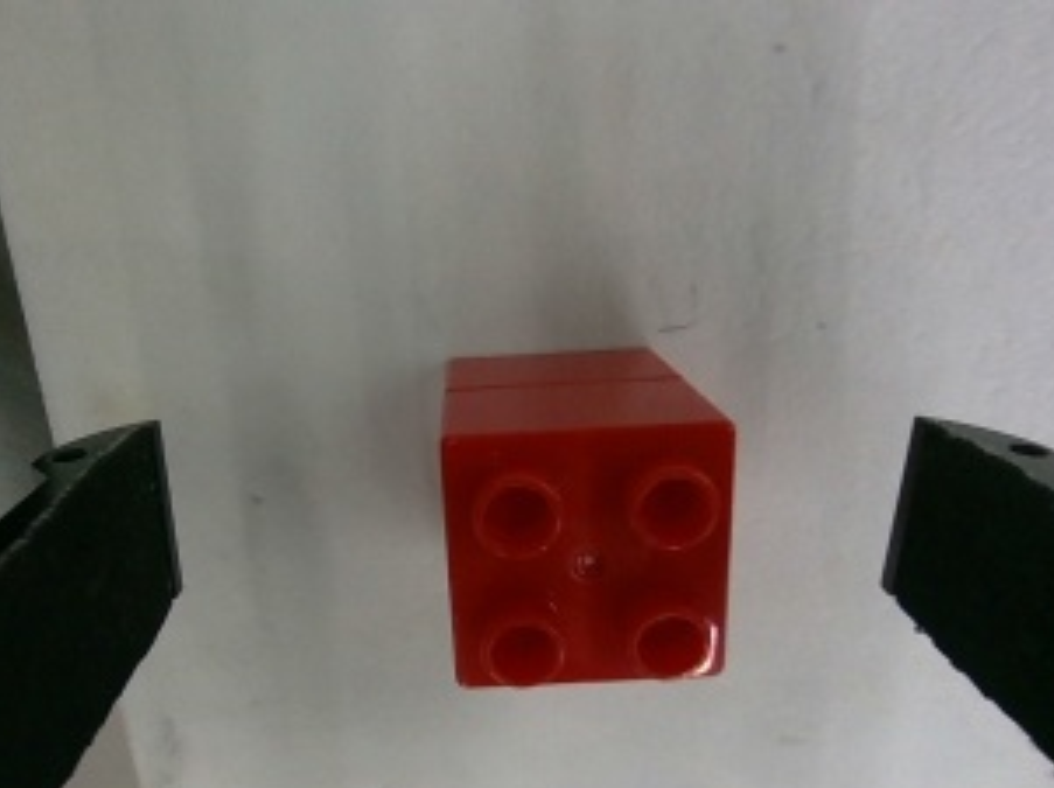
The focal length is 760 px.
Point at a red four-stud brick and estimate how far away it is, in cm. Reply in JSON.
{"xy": [583, 527], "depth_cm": 8.3}
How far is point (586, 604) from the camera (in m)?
0.085
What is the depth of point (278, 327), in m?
0.115
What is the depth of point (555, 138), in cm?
10.8
